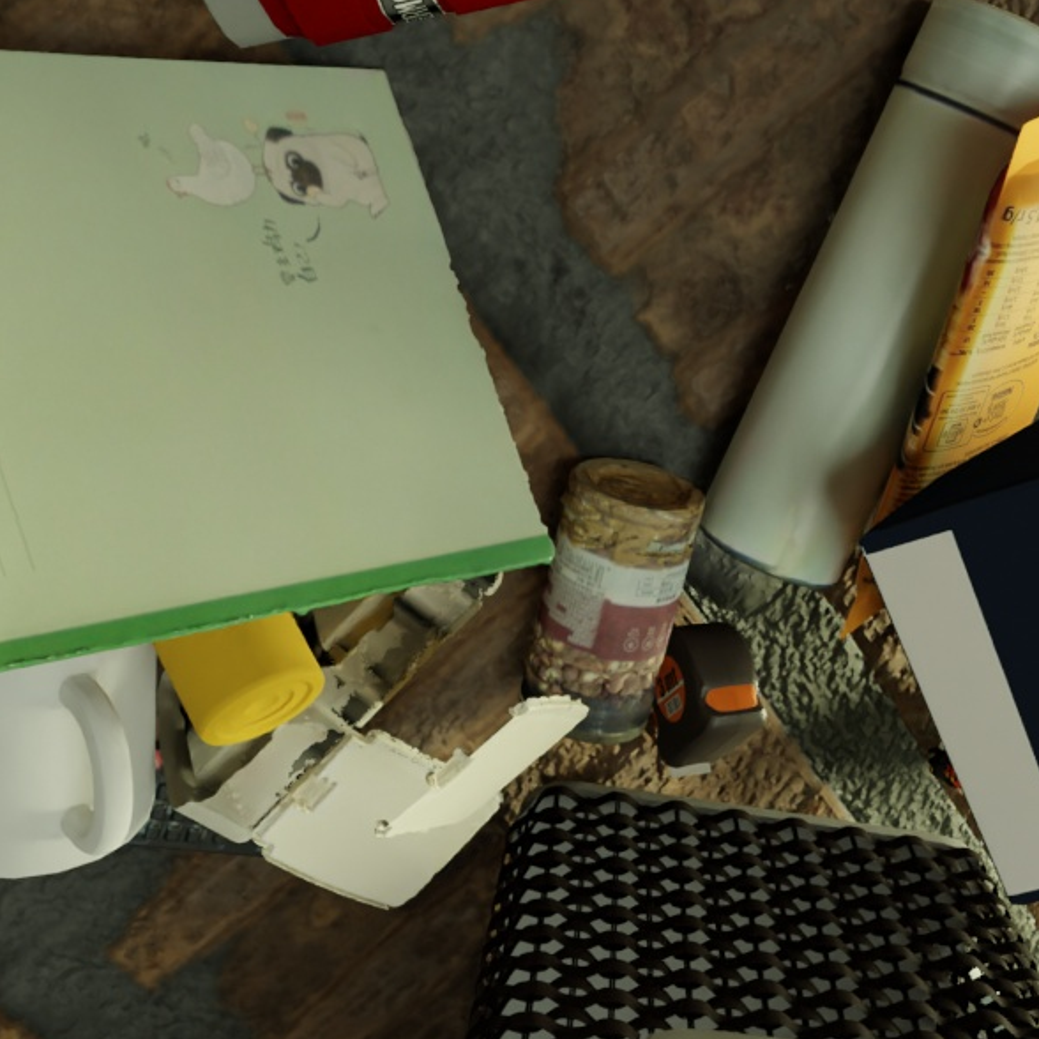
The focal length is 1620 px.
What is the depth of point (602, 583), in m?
0.64
